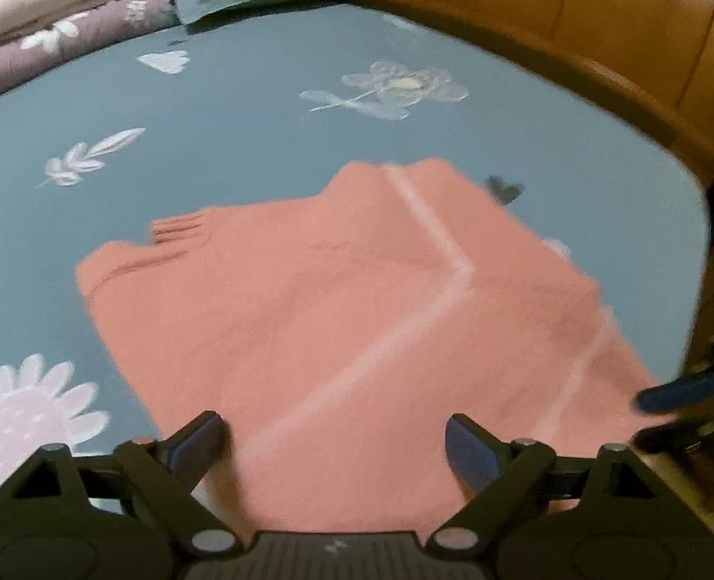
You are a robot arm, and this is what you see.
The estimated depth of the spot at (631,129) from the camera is 54.7 cm.
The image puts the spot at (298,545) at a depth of 5.7 cm.
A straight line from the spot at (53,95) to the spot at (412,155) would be 54.1 cm long.
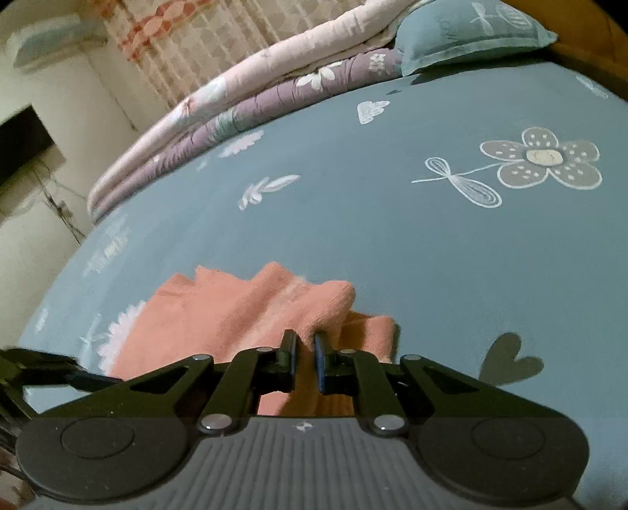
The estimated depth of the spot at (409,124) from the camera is 39.1 cm.
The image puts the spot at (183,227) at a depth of 49.8 cm.
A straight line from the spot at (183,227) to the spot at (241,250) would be 21.3 cm long.
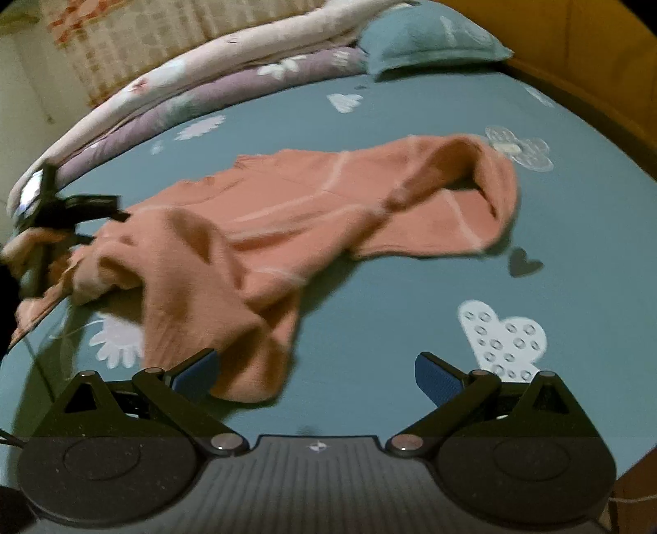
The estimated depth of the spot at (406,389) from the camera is 20.9 cm.
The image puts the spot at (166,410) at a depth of 6.4 cm.
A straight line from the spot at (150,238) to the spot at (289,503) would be 20.1 cm long.
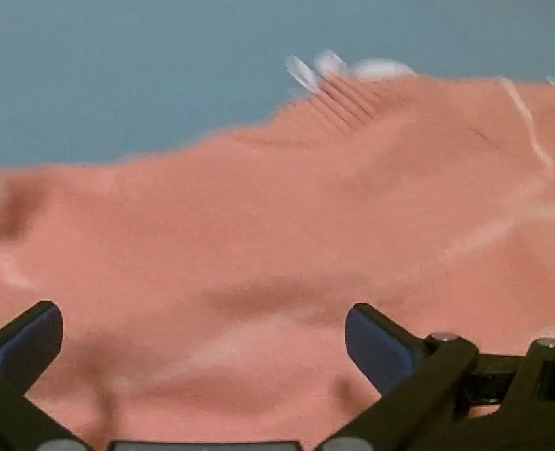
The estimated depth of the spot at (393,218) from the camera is 29.2 cm.
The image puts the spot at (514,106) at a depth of 38.3 cm.
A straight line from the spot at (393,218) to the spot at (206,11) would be 26.6 cm long.
